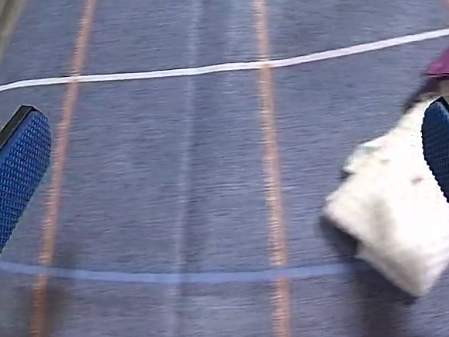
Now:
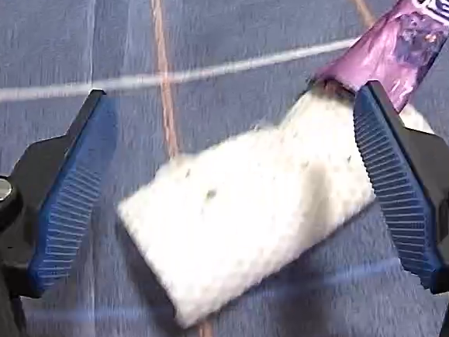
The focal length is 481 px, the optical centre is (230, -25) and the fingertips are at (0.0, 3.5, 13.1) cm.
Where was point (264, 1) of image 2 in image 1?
out of view
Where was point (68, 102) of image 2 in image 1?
[172, 85]
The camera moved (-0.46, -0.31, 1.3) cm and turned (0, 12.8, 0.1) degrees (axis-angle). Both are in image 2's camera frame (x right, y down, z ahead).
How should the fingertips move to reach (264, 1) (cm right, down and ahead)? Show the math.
Same point in image 1: out of view, so can't triangulate
Estimated depth ≈ 22.1 cm
Right of the camera = (x − centre x) × depth ÷ focal length = (264 − 230) × 22.1 ÷ 481 = 1.6 cm
Down from the camera = (y − centre y) × depth ÷ focal length = (1 − (-25)) × 22.1 ÷ 481 = 1.2 cm
From the fingertips = (right, down, depth) − fingertips = (1.6, 1.2, 22.1) − (0.0, 3.5, 13.1) = (1.6, -2.3, 9.0) cm
Between the fingers? no
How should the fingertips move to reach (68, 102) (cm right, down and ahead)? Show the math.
Same point in image 1: (172, 85)
Lens distortion: too large to triangulate
Estimated depth ≈ 18.3 cm
Right of the camera ≈ -6.6 cm
Down from the camera ≈ 5.2 cm
From the fingertips = (right, down, depth) − fingertips = (-6.6, 5.2, 18.3) − (0.0, 3.5, 13.1) = (-6.6, 1.7, 5.2) cm
Between the fingers? no
